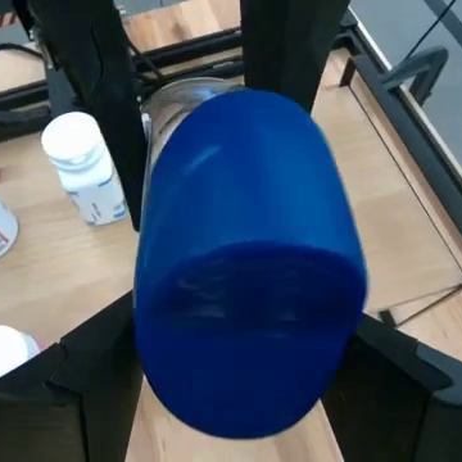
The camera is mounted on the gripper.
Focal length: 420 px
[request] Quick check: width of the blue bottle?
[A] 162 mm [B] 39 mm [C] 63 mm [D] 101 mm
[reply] [B] 39 mm
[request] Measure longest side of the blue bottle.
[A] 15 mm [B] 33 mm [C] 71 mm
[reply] [C] 71 mm
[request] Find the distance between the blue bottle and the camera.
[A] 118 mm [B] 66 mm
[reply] [B] 66 mm
